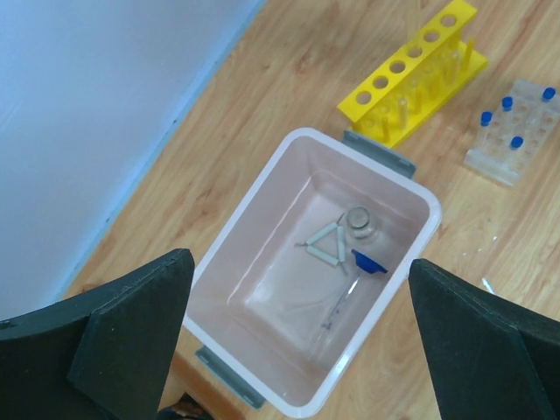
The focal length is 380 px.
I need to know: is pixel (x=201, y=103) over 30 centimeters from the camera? Yep.
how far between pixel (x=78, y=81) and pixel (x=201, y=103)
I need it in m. 0.217 meters.
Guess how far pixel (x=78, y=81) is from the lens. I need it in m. 0.566 meters.
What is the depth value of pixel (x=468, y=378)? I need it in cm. 9.1 centimeters.
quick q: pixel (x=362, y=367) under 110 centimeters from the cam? Yep.
